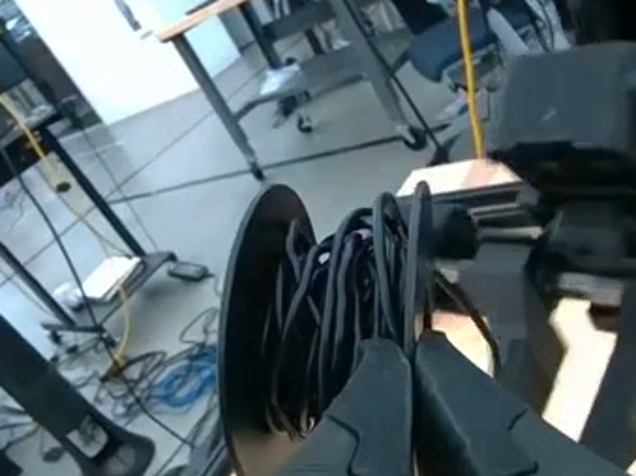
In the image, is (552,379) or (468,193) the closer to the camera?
(552,379)

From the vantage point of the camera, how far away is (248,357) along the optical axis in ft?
0.42

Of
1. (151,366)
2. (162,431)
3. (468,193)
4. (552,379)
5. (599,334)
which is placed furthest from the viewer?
(151,366)

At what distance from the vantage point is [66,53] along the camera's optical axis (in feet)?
19.03

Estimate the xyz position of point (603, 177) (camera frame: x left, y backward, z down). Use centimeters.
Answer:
(-9.1, -19.0, -2.0)

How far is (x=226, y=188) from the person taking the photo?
12.816 feet

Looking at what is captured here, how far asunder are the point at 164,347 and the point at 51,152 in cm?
104.6

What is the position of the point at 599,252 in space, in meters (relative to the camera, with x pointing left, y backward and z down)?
(-0.099, -0.206, 0.005)

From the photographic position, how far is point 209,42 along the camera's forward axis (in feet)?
16.78

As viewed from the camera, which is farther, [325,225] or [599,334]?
[325,225]

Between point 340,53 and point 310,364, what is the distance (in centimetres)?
344.1

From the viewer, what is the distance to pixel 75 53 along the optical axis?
5.80 meters

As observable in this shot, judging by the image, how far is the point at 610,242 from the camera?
0.20 metres

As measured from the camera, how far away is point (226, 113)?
12.200 ft

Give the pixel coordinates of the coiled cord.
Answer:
(334, 302)

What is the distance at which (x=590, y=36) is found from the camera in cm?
21.0

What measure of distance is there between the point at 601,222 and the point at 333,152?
3.35 m

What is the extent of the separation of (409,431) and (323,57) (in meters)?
3.62
